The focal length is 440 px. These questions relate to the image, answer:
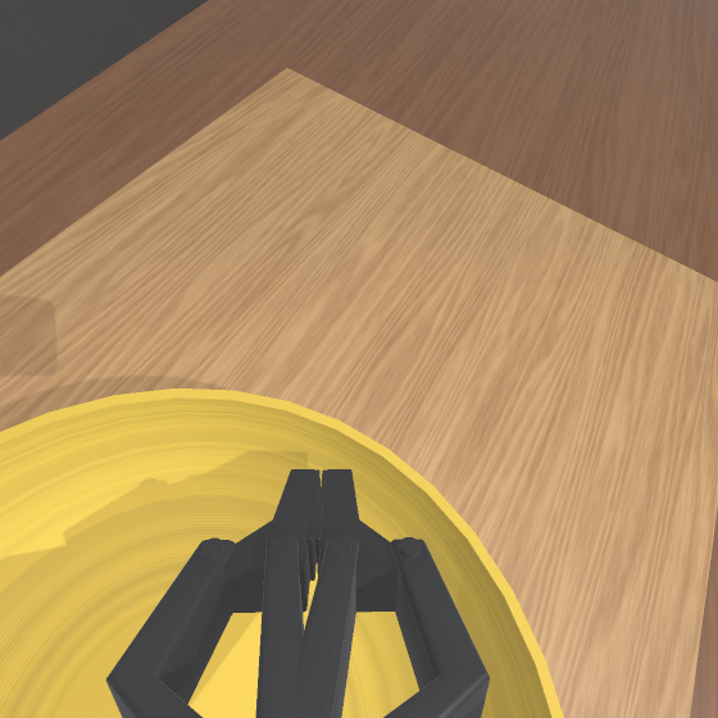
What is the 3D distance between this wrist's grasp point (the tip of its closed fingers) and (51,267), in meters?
0.172

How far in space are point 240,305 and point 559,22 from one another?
0.407 meters

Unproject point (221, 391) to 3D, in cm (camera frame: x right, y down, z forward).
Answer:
(-4.1, 1.0, 13.2)

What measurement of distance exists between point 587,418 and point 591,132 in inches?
9.08

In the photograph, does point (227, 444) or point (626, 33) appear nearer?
point (227, 444)

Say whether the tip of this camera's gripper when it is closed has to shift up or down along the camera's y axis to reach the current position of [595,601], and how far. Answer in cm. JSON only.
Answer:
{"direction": "down", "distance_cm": 5.6}

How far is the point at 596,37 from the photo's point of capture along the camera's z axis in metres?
0.389

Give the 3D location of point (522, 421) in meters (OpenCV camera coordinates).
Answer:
(0.074, 0.028, 0.200)

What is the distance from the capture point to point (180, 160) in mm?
246

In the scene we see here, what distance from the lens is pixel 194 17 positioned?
1.036 feet

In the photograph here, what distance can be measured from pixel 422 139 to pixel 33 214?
0.737 feet

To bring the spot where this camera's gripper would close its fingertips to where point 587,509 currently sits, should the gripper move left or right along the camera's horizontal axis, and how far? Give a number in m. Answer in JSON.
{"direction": "right", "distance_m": 0.107}

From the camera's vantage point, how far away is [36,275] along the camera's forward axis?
200 mm

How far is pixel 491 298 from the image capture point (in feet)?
0.760

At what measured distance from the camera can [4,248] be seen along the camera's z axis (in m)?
0.205

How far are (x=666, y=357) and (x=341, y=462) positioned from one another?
7.51 inches

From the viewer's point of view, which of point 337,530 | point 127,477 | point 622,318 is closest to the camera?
point 337,530

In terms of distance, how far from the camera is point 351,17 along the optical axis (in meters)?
0.347

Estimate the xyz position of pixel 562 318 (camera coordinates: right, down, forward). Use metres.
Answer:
(0.107, -0.021, 0.232)

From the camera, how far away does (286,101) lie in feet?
0.933

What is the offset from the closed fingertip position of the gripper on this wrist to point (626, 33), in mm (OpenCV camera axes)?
(254, -334, 275)

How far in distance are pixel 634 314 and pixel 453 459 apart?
14.0cm

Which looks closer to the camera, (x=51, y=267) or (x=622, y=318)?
(x=51, y=267)

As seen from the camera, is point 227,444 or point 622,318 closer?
point 227,444

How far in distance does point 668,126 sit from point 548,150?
4.71 inches

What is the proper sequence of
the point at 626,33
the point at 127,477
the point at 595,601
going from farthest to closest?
1. the point at 626,33
2. the point at 595,601
3. the point at 127,477

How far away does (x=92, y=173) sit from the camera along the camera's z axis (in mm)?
234
